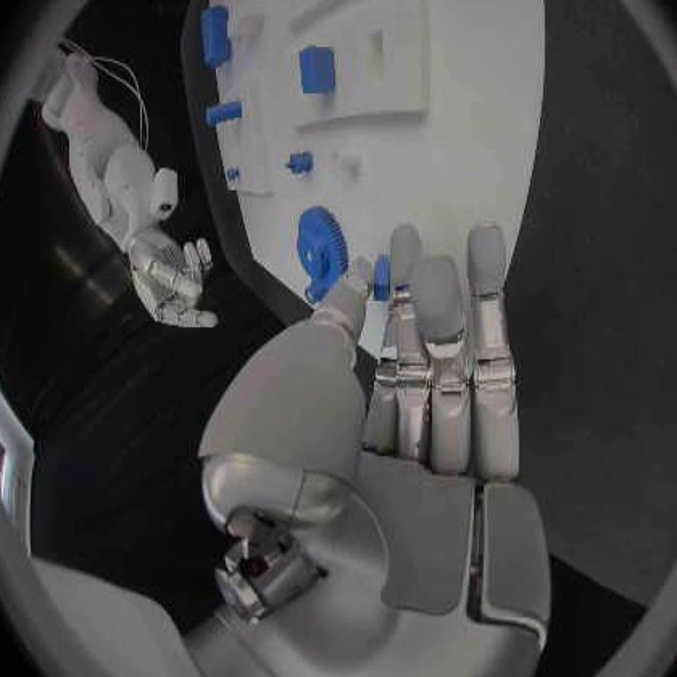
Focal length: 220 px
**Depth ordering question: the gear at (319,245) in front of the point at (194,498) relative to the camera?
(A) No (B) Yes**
(B) Yes

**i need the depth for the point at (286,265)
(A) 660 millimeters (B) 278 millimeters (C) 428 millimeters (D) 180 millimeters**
(B) 278 millimeters

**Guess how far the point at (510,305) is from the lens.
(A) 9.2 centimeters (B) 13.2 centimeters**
(A) 9.2 centimeters

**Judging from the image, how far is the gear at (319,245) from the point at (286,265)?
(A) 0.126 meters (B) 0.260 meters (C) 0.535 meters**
(A) 0.126 meters

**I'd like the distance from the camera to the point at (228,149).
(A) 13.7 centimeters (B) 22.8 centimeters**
(B) 22.8 centimeters

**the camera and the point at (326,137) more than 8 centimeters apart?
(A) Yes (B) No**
(A) Yes

